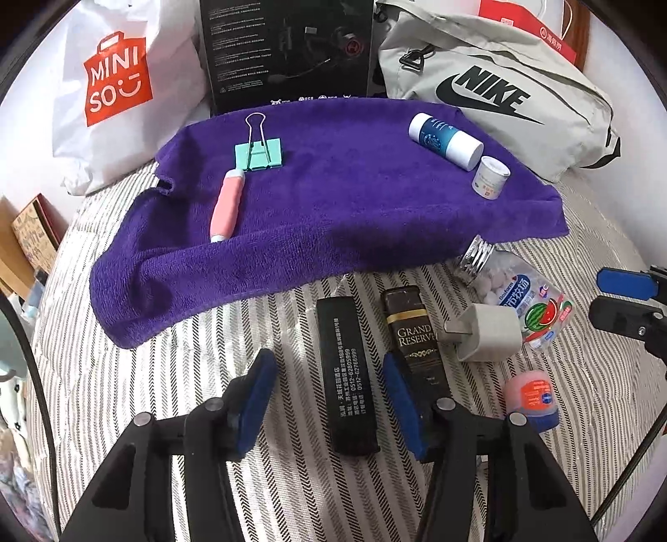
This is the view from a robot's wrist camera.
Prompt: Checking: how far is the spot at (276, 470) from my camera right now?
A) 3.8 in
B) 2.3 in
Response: A) 3.8 in

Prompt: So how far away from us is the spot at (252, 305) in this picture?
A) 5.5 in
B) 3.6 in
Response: A) 5.5 in

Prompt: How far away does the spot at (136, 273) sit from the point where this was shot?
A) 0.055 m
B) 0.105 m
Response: B) 0.105 m

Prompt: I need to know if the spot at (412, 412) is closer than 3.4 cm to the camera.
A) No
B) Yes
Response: A) No

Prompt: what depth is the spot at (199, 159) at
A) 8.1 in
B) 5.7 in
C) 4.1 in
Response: A) 8.1 in

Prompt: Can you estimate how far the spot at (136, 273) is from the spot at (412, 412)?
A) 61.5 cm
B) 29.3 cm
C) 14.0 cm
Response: C) 14.0 cm

